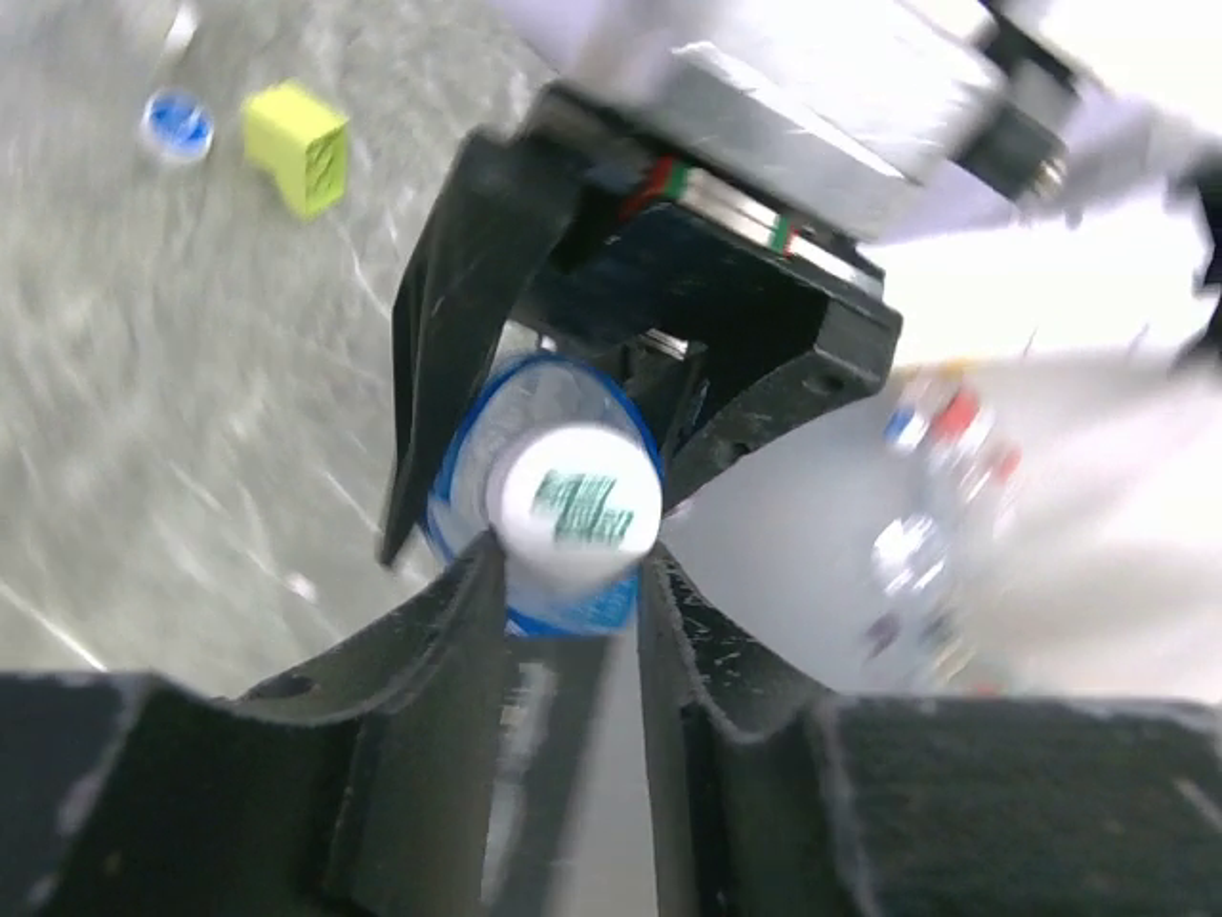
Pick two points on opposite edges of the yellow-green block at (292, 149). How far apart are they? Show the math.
Real span ≈ 4.6 cm
Edge pixels: (268, 170), (336, 112)
Span in pixels = sqrt((336 - 268)^2 + (170 - 112)^2) = 89 px
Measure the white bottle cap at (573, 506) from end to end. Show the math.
Real span ≈ 3.0 cm
Edge pixels: (503, 544), (653, 465)
Span in pixels = sqrt((653 - 503)^2 + (544 - 465)^2) = 170 px
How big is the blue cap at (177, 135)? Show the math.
Real span ≈ 3.5 cm
Edge pixels: (177, 90), (177, 163)
Span in pixels = 163 - 90 = 73 px
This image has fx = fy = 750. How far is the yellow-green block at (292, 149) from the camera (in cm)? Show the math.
Depth = focal length * real span / span in pixels = 750 * 4.6 / 89 = 38.8 cm
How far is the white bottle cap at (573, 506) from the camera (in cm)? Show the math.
Depth = focal length * real span / span in pixels = 750 * 3.0 / 170 = 13.2 cm
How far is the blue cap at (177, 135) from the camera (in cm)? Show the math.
Depth = focal length * real span / span in pixels = 750 * 3.5 / 73 = 36.0 cm
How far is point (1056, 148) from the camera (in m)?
0.09
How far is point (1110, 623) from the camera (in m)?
1.20
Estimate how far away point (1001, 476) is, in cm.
80.4
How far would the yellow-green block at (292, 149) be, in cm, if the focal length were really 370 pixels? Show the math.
Depth = focal length * real span / span in pixels = 370 * 4.6 / 89 = 19.1 cm
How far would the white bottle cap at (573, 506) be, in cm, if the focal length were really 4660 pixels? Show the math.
Depth = focal length * real span / span in pixels = 4660 * 3.0 / 170 = 82.2 cm
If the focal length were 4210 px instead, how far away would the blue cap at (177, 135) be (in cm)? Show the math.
Depth = focal length * real span / span in pixels = 4210 * 3.5 / 73 = 201.8 cm
